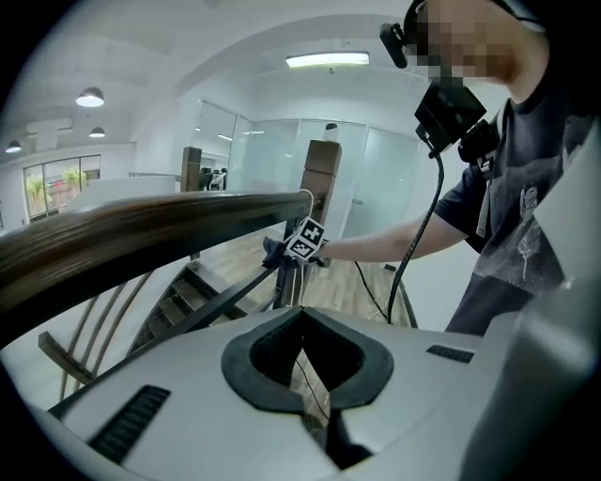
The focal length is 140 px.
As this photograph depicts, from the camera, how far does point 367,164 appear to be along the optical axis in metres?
2.011

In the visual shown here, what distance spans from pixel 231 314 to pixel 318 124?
3048 mm

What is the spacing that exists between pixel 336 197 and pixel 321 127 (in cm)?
131.4

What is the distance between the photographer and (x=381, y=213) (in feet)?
6.945

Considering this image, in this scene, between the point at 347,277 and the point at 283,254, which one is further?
the point at 347,277

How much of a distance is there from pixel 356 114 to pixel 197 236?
2846 mm

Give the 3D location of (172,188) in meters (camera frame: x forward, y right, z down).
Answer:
(1.085, -1.292, -0.508)

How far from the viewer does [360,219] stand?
7.464ft

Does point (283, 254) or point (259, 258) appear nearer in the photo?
point (283, 254)

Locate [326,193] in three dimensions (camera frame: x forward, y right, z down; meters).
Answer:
(0.637, 0.116, -0.214)

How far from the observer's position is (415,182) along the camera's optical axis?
1.775m

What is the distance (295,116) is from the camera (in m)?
2.205

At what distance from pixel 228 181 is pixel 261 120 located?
1.511m

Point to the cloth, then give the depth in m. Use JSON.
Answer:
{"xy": [274, 251], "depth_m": 0.445}

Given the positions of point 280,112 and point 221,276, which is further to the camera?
point 280,112

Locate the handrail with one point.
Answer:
(142, 236)

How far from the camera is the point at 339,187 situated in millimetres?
2262

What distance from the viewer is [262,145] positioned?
2.634m

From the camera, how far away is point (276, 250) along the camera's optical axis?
44.6cm
